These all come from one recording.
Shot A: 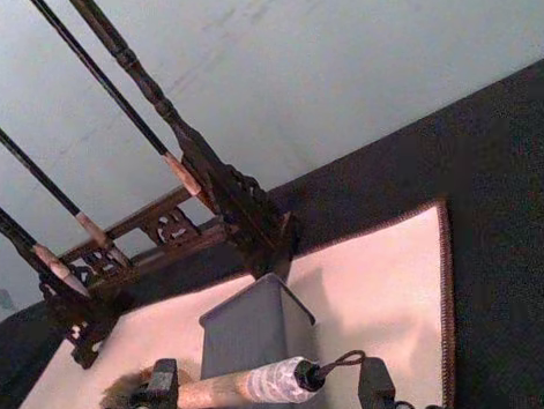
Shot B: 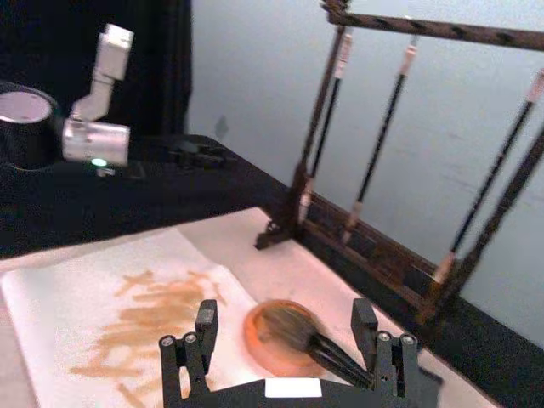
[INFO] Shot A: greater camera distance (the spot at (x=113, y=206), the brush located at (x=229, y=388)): The spot at (x=113, y=206)
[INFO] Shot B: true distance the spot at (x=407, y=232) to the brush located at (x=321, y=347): 0.321 meters
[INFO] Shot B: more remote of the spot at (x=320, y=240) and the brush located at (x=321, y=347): The spot at (x=320, y=240)
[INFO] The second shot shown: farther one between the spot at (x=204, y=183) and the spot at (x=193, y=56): The spot at (x=193, y=56)
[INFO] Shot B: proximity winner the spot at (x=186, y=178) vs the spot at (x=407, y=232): The spot at (x=407, y=232)
